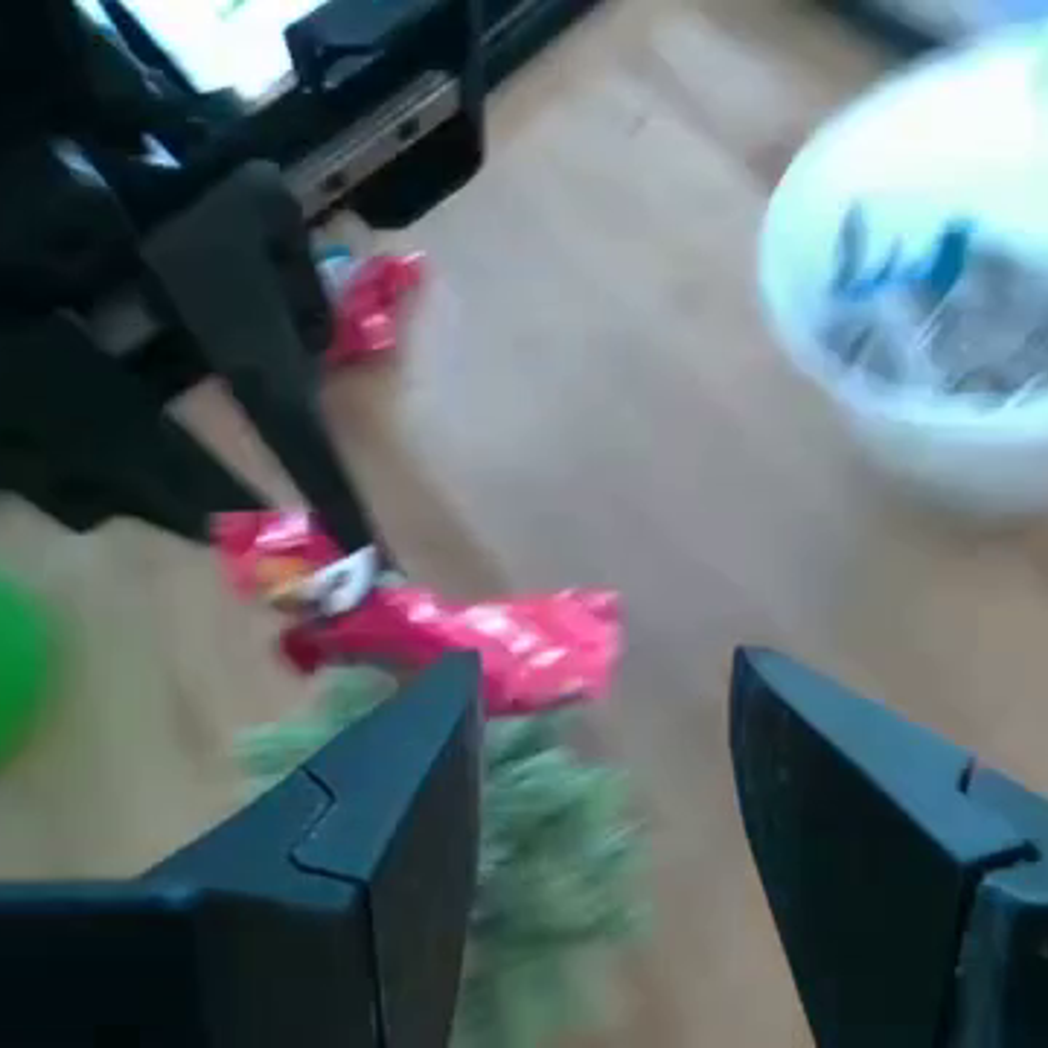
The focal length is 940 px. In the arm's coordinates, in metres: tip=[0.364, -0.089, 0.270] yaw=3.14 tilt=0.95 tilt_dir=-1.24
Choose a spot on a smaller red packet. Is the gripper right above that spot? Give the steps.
Smaller red packet: at (554, 682)
Where the gripper would land: (888, 936)
Error right in the picture ≈ -0.019 m
Error up in the picture ≈ 0.011 m
Picture right, in the arm's axes = (cos(yaw), sin(yaw)) = (cos(3.14), sin(3.14)) = (-1.000, 0.002)
Picture up, in the arm's axes = (-sin(yaw), cos(yaw)) = (-0.002, -1.000)
Move = error right · picture right + error up · picture up = -0.019 · (-1.000, 0.002) + 0.011 · (-0.002, -1.000) = (0.019, -0.011) m
New position = tip + move = (0.364, -0.089) + (0.019, -0.011) = (0.383, -0.100) m
Distance to move = √(0.019² + (-0.011)²) = 0.022 m
Lined up (within 0.02 m)? 0.022 ≥ 0.02, so no
